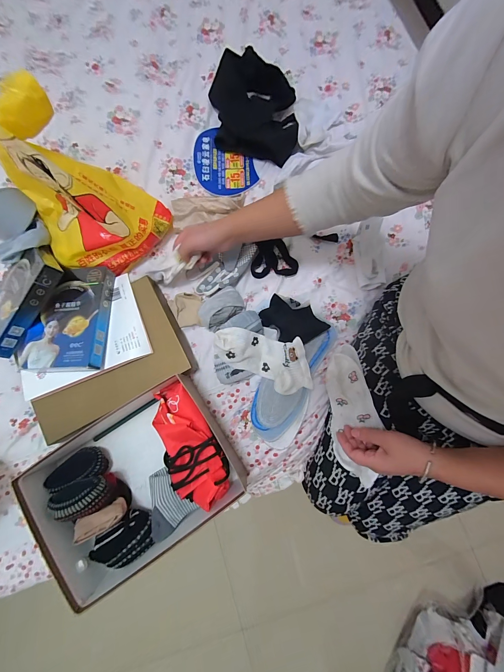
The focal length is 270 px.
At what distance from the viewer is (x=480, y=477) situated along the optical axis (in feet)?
1.055

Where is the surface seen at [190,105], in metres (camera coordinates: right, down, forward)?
(-0.143, -0.540, 0.634)

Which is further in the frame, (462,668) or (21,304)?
(462,668)

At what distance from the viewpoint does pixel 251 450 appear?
1.673 ft

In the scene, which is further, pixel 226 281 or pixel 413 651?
pixel 413 651

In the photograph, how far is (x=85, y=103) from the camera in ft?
2.050

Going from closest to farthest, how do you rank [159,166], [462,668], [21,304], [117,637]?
[21,304]
[159,166]
[462,668]
[117,637]

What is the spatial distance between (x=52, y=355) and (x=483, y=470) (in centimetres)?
64.5

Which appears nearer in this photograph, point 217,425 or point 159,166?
point 217,425

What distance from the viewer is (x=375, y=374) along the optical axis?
46.2cm

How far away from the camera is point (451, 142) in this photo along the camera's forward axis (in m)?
0.189

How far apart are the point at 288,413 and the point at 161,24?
0.978m

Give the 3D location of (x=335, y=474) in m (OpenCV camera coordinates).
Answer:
(0.147, 0.244, 0.478)

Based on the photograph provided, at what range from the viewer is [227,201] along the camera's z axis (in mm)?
567

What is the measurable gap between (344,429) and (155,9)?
1.114 meters

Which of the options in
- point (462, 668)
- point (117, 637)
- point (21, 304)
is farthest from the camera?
point (117, 637)

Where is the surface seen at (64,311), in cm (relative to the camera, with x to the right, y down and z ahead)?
(-33.9, -4.5, 49.0)

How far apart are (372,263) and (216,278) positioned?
0.306 metres

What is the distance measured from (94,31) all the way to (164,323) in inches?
32.07

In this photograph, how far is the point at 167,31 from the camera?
2.203 ft

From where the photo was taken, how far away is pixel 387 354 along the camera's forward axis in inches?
18.22

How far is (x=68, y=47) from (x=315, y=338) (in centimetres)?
95.5

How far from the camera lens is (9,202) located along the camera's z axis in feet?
1.564
